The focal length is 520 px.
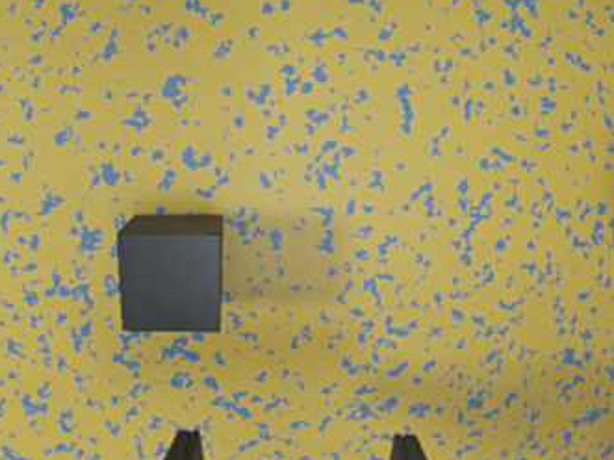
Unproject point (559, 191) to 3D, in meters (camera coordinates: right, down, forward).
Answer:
(0.104, -0.018, 0.198)

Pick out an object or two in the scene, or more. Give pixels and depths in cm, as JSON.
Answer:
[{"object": "cube", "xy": [171, 273], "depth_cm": 15.2}]

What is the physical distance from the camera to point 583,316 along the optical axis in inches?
8.40

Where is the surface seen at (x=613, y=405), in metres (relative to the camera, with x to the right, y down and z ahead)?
(0.162, 0.087, 0.229)

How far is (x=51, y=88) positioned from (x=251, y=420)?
0.150m

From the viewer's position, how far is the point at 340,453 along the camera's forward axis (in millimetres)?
211

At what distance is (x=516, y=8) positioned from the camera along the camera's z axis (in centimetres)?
17.9

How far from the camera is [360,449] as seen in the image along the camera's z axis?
212 millimetres

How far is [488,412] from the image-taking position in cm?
21.7

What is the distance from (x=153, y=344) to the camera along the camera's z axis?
0.619ft

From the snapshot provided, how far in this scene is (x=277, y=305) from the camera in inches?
7.56

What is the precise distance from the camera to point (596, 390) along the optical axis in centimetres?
22.5
